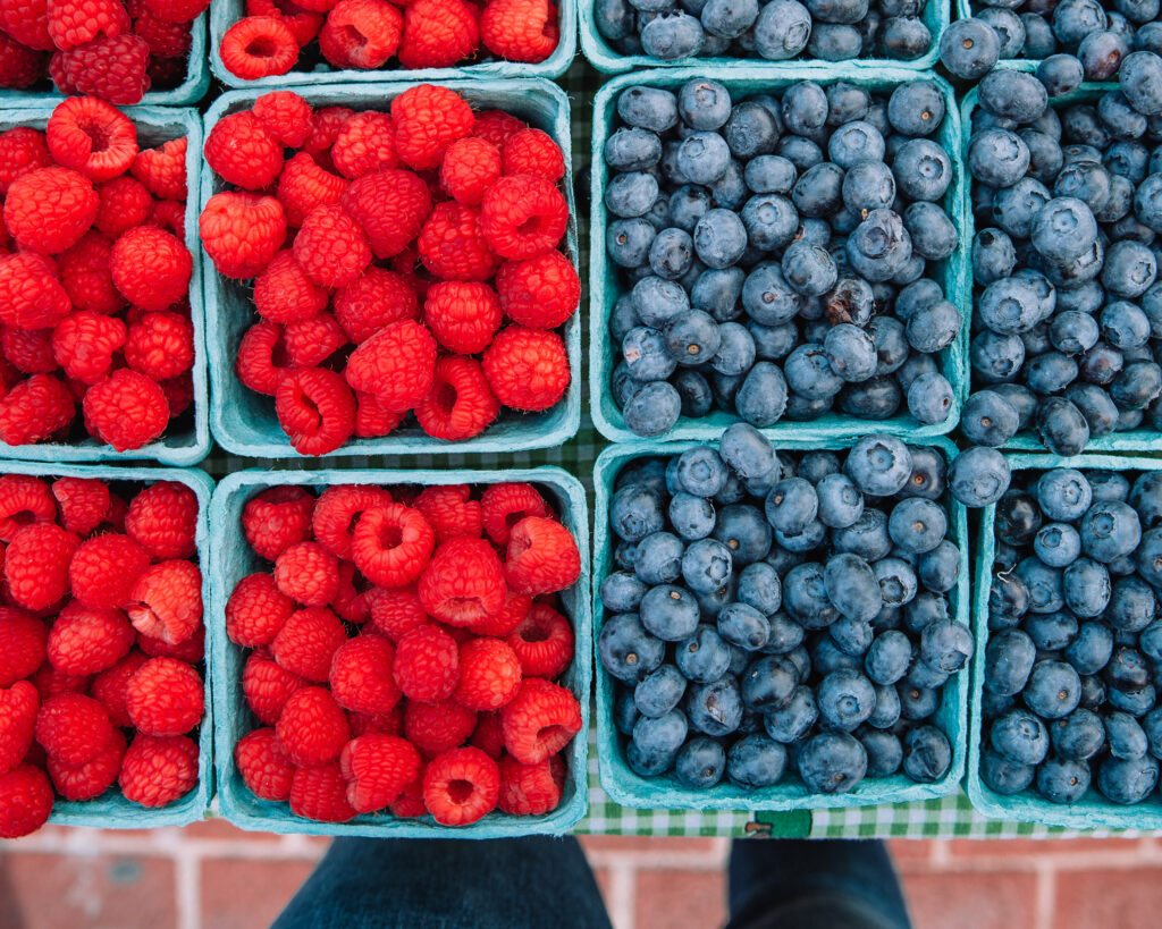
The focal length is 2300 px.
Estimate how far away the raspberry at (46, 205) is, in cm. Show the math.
Opposite edges: (4, 205), (99, 205)
Physical size ≈ 2.7 cm
Size in pixels = 99 − 4 = 95 px
Distance from the camera = focal length × physical size / size in pixels = 2300 × 2.7 / 95 = 65.4 cm
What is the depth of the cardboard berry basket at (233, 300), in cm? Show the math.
Opposite edges: (201, 260), (579, 258)
Physical size ≈ 11.1 cm
Size in pixels = √((579 − 201)² + (260 − 258)²) = 378 px
Distance from the camera = focal length × physical size / size in pixels = 2300 × 11.1 / 378 = 67.5 cm
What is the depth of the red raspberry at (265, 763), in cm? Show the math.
Opposite edges: (248, 733), (284, 801)
Physical size ≈ 2.3 cm
Size in pixels = √((284 − 248)² + (801 − 733)²) = 77 px
Distance from the camera = focal length × physical size / size in pixels = 2300 × 2.3 / 77 = 68.7 cm
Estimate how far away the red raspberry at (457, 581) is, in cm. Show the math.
Opposite edges: (462, 536), (462, 627)
Physical size ≈ 2.6 cm
Size in pixels = 627 − 536 = 91 px
Distance from the camera = focal length × physical size / size in pixels = 2300 × 2.6 / 91 = 65.7 cm
